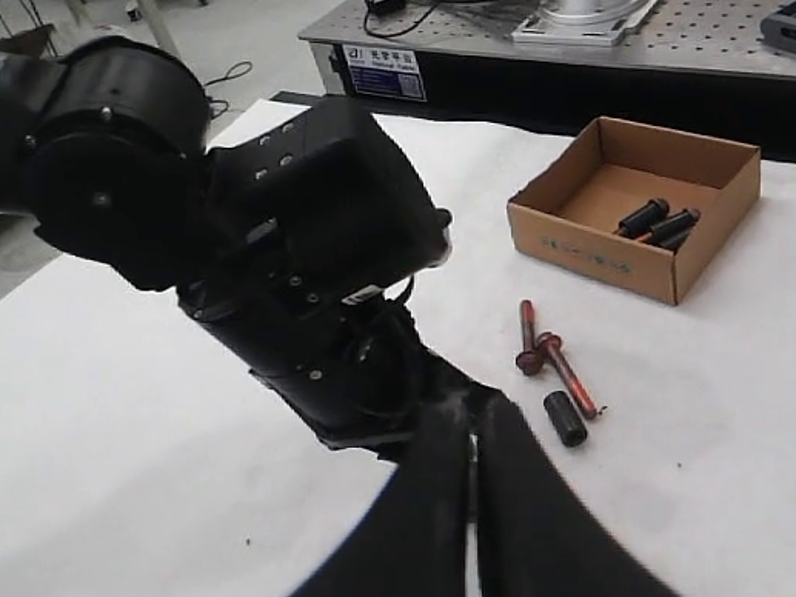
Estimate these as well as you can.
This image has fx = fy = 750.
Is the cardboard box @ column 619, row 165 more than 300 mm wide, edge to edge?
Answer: no
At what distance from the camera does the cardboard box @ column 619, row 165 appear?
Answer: 699 mm
